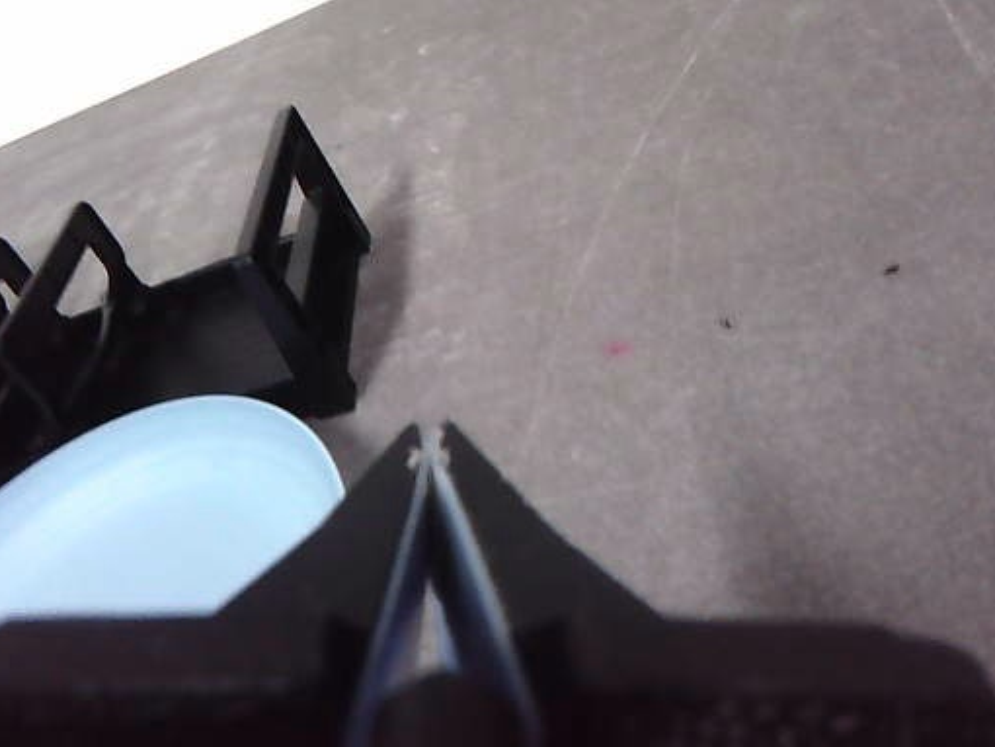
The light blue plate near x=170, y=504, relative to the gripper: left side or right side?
left

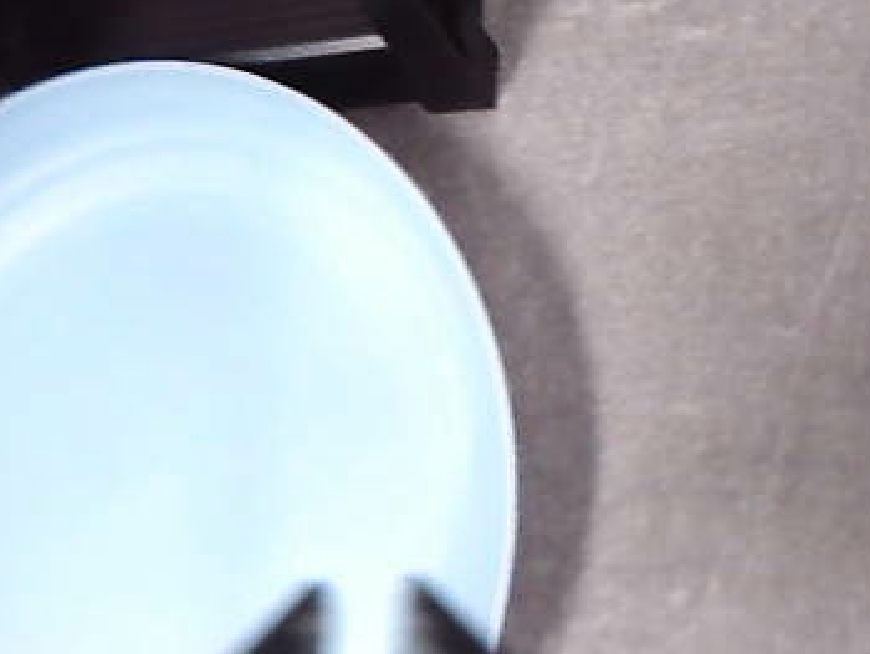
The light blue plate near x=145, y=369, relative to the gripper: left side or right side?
left

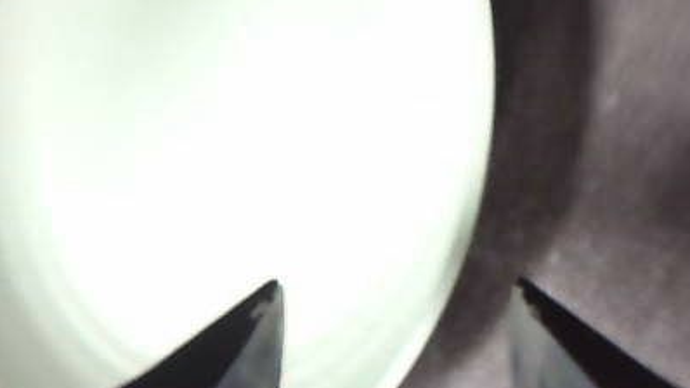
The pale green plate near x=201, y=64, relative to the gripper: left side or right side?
left

